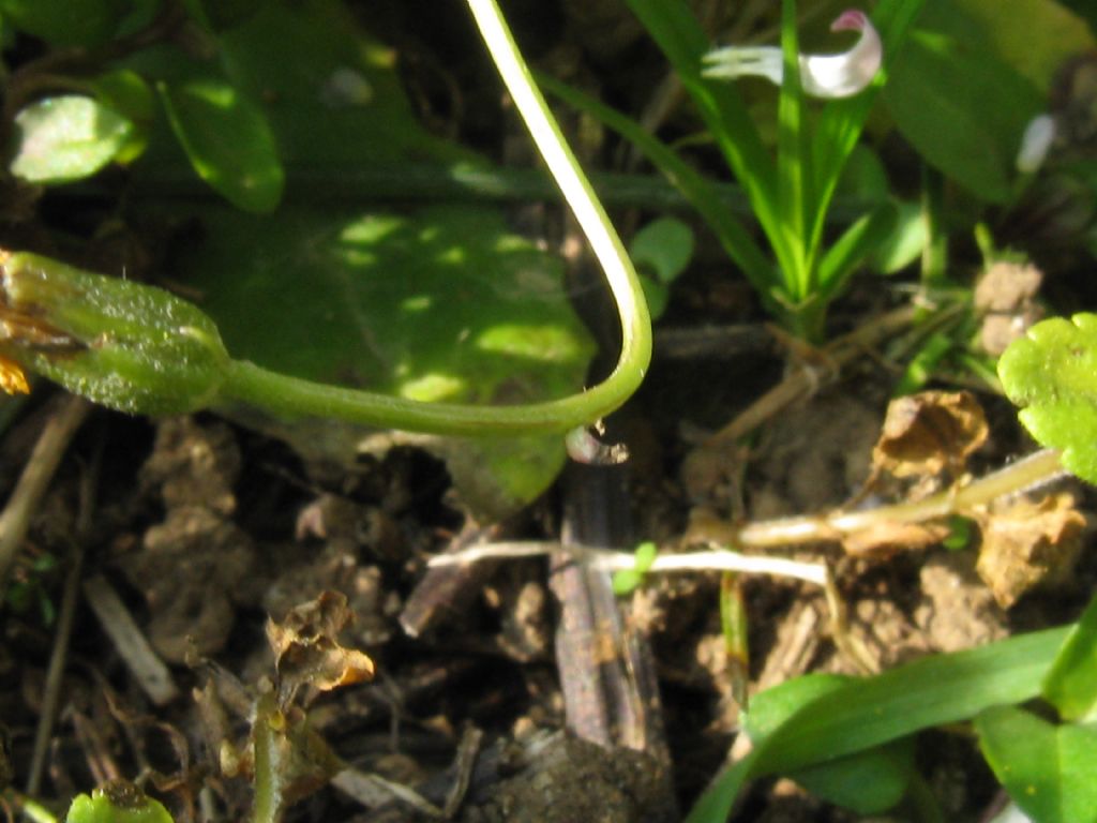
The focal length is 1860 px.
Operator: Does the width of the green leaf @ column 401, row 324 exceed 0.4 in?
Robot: yep
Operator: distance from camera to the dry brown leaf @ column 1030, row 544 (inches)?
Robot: Approximately 5.2 in.
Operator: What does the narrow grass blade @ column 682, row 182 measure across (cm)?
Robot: Just about 0.2 cm.
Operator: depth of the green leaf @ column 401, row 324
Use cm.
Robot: Close to 15.1 cm.
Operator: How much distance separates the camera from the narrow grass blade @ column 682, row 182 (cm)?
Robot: Somewhere near 14.4 cm.
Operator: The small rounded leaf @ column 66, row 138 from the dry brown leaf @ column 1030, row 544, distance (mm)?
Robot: About 78 mm apart.
